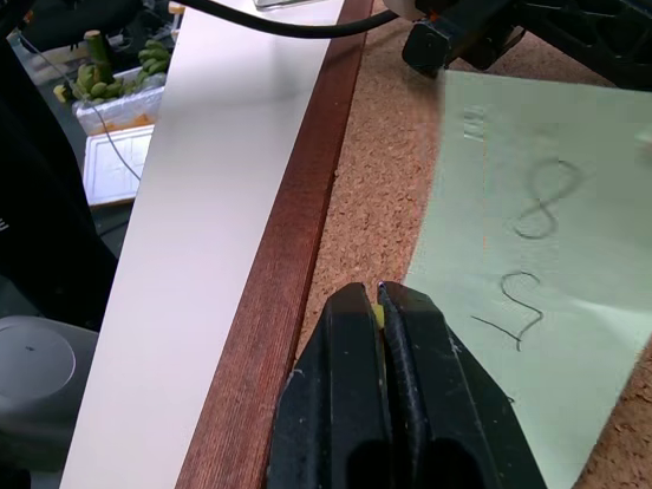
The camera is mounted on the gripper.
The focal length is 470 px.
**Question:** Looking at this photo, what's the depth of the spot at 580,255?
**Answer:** Roughly 3.9 in.

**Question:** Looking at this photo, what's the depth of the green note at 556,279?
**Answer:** Roughly 3.9 in.

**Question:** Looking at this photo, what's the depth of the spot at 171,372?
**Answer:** Roughly 4.6 in.

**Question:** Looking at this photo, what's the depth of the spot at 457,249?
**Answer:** Roughly 4.5 in.

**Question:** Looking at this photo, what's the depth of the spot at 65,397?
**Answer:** Roughly 11.3 in.

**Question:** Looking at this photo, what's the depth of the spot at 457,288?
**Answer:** Roughly 4.1 in.

